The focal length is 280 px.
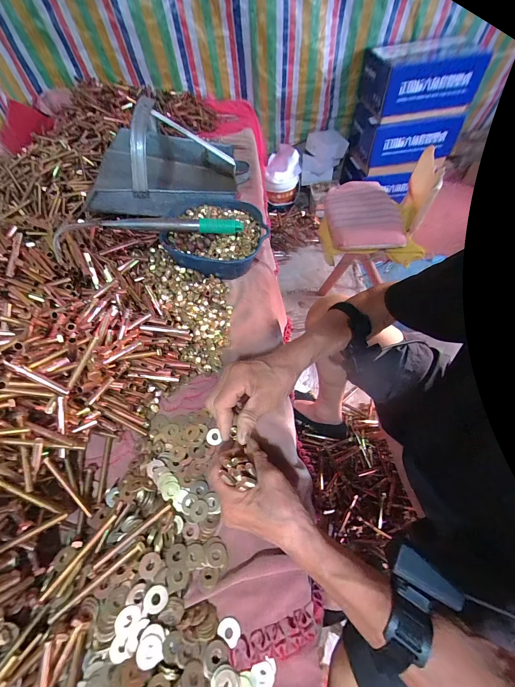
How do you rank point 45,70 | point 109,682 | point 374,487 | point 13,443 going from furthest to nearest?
point 45,70 > point 374,487 > point 13,443 > point 109,682

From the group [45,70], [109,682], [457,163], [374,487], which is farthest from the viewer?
[457,163]

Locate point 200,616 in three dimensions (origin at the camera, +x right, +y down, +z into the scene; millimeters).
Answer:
(-65, 315, 319)

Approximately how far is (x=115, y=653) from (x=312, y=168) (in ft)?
6.13

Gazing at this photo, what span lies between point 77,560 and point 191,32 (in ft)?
5.76

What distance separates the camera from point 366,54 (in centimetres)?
132.0

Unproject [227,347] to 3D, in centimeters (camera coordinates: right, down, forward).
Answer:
(-5.6, 0.7, 52.2)

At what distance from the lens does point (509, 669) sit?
0.790ft

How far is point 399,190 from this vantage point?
144.9cm

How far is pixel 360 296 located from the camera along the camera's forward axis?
0.44m

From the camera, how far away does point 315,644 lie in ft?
1.01

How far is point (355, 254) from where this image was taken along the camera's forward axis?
102.2cm

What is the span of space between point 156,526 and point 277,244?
132.6 centimetres

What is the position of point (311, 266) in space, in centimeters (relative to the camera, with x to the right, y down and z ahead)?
(26.0, -37.3, 133.1)

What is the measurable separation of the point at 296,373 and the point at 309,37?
1.73m

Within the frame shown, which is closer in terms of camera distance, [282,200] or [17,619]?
[17,619]

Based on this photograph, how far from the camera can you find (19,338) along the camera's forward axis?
1.346 ft

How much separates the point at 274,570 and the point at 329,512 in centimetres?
47.6

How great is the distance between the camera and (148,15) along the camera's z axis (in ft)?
3.30

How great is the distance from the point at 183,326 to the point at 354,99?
1.69m

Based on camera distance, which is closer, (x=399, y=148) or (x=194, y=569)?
(x=194, y=569)

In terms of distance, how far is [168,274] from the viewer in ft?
1.89

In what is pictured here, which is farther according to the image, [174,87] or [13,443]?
[174,87]
